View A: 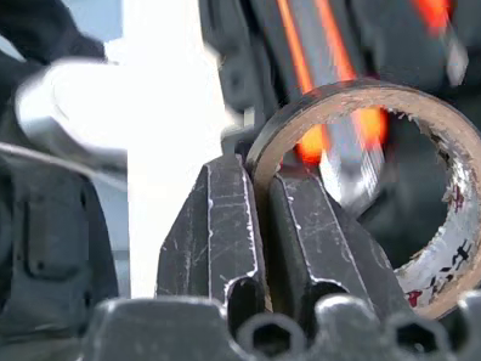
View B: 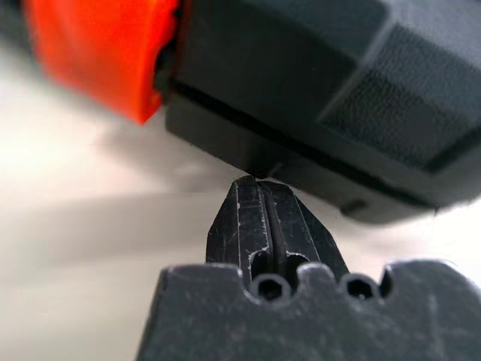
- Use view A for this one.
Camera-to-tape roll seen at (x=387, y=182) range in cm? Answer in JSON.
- {"value_cm": 14.6}
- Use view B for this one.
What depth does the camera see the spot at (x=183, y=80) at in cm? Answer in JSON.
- {"value_cm": 6.6}
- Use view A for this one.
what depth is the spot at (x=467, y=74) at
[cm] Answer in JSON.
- {"value_cm": 15.5}
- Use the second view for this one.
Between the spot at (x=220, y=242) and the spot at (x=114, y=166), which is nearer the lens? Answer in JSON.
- {"value": "spot at (x=220, y=242)"}
